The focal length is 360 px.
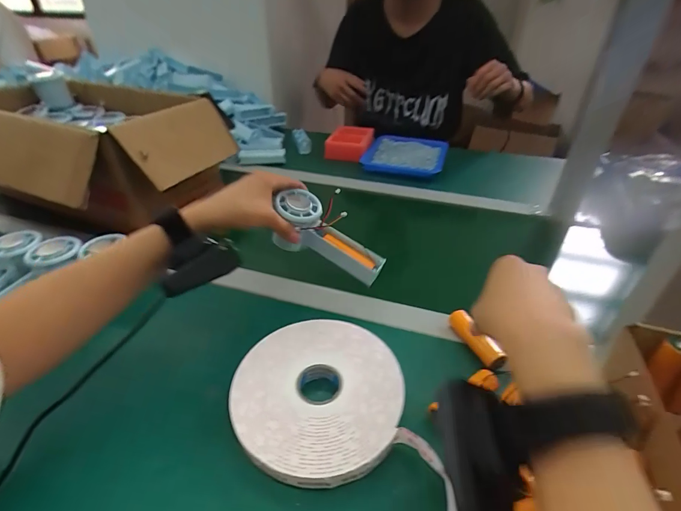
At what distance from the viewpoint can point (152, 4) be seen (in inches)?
39.87

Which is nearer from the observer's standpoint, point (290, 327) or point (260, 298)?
point (290, 327)

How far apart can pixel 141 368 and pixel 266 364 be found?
118mm

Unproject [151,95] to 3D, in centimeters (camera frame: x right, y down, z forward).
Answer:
(-35.7, -30.2, 67.5)

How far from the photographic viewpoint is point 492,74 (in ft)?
2.534

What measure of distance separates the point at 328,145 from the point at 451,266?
77.3 cm

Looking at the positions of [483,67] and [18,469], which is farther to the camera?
[483,67]

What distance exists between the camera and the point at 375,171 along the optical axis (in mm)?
778

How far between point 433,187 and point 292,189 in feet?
1.317

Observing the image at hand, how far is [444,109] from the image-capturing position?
103.8cm

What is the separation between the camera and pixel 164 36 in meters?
1.017

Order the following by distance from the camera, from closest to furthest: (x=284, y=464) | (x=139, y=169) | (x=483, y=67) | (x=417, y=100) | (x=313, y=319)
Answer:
(x=284, y=464)
(x=313, y=319)
(x=139, y=169)
(x=483, y=67)
(x=417, y=100)

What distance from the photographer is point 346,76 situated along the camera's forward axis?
96.7cm

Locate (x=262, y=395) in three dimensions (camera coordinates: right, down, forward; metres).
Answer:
(-0.070, 0.127, 0.324)

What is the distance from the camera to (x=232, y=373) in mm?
351

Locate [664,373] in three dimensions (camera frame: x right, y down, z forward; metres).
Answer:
(0.281, 0.102, 0.311)

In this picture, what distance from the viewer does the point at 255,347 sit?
36.6cm

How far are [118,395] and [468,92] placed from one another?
872mm

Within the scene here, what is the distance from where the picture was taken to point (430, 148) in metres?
0.877

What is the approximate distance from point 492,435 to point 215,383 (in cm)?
25.7

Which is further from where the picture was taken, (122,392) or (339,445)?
(122,392)

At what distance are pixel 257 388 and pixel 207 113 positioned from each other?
1.593ft

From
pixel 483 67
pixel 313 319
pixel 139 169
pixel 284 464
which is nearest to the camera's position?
pixel 284 464
